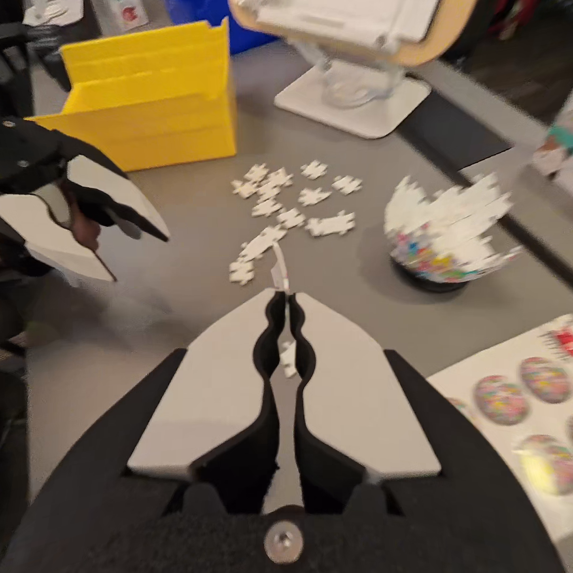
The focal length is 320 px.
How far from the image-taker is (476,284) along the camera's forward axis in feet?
1.18

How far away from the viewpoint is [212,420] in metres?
0.07

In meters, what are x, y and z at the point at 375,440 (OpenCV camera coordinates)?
(0.019, 0.034, 0.065)

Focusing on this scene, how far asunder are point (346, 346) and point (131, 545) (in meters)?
0.07

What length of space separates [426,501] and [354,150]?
0.52 metres

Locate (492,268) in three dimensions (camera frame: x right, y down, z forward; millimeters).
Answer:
(186, -13, 289)

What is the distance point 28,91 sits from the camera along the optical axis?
42.97 inches

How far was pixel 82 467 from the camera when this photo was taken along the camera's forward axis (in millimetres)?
59

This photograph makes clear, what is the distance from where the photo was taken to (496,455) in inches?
2.45

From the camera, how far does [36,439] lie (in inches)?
12.05

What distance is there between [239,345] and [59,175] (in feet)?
0.84

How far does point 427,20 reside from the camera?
387 millimetres

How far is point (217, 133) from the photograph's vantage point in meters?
0.50

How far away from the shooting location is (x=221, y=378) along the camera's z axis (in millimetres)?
81

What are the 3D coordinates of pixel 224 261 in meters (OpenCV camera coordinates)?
(-0.080, -0.027, 0.415)

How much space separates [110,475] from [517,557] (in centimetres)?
7.2
